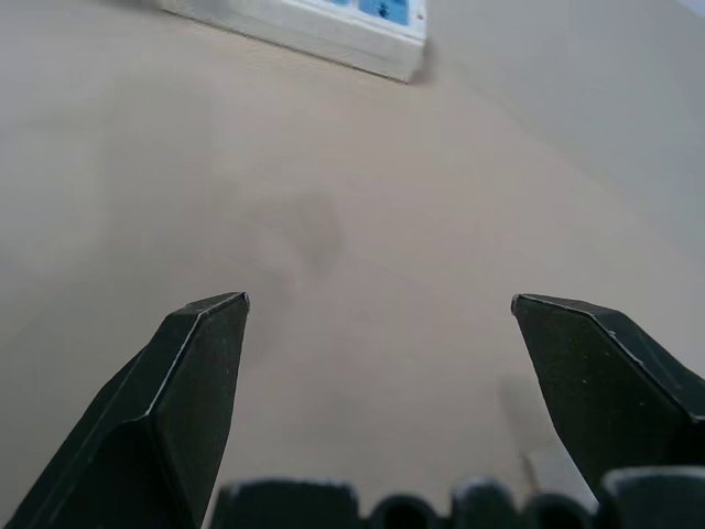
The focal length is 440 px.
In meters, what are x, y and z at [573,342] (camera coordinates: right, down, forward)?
(0.041, 0.014, 0.078)

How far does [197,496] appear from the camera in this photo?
69 millimetres

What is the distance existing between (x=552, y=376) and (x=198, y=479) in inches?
2.70

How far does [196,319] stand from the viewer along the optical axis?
0.245ft

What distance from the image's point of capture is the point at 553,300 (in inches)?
3.52

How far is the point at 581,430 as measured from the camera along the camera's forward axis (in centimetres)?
7.7

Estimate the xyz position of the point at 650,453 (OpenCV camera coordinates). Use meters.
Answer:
(0.044, 0.027, 0.062)

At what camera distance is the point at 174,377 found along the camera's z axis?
6.3cm

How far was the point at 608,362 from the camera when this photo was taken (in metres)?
0.069

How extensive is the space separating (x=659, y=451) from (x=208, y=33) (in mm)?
308

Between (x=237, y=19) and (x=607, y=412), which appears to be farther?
(x=237, y=19)

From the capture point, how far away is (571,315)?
0.079 metres

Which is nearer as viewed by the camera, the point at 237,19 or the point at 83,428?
the point at 83,428

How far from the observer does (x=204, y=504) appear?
72mm

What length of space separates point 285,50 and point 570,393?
0.279 meters

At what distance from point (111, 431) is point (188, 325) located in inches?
0.81

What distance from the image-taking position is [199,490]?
70mm

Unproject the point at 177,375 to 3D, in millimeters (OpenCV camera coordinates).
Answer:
(-25, 16, 64)

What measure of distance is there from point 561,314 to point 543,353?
12mm

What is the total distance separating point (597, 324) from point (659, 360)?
0.033 ft
